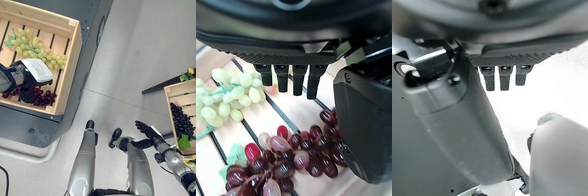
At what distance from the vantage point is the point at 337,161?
0.161 meters

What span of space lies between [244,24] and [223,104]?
21.6 cm

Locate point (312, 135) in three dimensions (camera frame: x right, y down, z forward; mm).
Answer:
(27, 55, 183)

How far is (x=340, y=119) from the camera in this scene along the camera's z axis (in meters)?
0.079

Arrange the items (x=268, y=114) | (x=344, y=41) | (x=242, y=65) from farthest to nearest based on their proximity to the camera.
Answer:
(x=242, y=65) → (x=268, y=114) → (x=344, y=41)

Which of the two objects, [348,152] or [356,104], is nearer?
[356,104]

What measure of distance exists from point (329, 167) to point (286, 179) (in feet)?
0.186

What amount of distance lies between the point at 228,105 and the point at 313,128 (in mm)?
163

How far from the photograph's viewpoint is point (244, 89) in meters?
0.226

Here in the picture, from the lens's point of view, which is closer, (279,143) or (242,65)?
(279,143)

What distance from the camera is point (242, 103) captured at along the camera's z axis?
224 mm

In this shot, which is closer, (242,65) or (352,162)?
(352,162)

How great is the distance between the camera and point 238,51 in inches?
2.55

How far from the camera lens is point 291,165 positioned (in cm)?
14.9

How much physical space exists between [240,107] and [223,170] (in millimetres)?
120

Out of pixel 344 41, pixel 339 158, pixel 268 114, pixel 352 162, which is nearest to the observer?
pixel 344 41

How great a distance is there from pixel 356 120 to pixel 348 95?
0.044 feet

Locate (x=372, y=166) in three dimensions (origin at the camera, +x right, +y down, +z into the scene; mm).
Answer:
(42, 36, 67)

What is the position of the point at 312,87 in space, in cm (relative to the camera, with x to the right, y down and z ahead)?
(2.1, -1.2, 13.7)

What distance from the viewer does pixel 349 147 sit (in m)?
0.082

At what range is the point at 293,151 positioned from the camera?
6.44 inches

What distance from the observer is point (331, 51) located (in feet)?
0.225

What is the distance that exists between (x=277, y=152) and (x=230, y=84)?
15.3 centimetres
